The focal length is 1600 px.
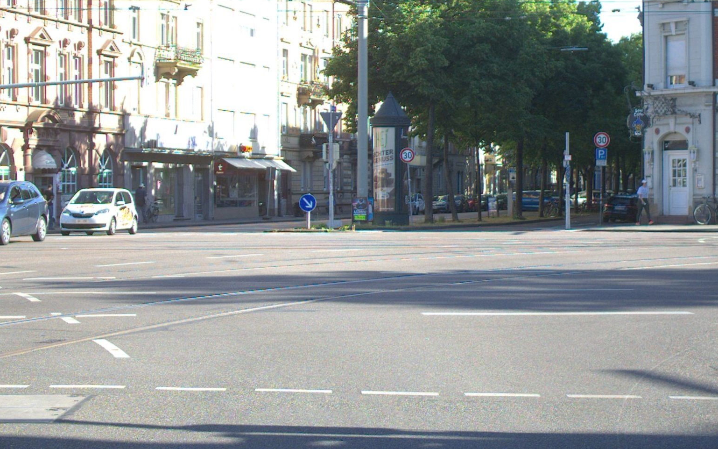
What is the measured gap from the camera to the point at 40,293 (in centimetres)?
1951

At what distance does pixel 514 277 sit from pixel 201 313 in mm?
7163

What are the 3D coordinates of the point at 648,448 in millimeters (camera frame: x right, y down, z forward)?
(1621, 1245, 8980)

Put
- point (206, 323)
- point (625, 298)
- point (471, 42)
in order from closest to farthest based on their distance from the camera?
point (206, 323) < point (625, 298) < point (471, 42)

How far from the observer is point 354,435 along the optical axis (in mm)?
9188

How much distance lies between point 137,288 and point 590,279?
6470mm

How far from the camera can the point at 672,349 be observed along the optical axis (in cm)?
1384

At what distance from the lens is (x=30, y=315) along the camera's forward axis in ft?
54.3

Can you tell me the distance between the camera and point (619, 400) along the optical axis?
1081cm

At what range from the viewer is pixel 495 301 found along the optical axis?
18.7 meters

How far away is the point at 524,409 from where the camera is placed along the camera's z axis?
10.3 m

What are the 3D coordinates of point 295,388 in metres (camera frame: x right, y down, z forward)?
(-0.44, 1.13, 11.09)

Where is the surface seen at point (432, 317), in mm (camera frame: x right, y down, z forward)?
(760, 960, 16662)

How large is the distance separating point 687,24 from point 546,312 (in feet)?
141

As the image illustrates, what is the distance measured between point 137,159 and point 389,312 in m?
60.4

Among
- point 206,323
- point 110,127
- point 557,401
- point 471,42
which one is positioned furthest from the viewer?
point 110,127

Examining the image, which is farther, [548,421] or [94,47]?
[94,47]

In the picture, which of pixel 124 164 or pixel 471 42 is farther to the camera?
pixel 124 164

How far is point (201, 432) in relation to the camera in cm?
920

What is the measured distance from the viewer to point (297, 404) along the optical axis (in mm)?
10317

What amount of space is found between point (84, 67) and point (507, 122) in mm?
21256

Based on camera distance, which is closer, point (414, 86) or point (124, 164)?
point (414, 86)

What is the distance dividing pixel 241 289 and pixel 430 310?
3.72 metres
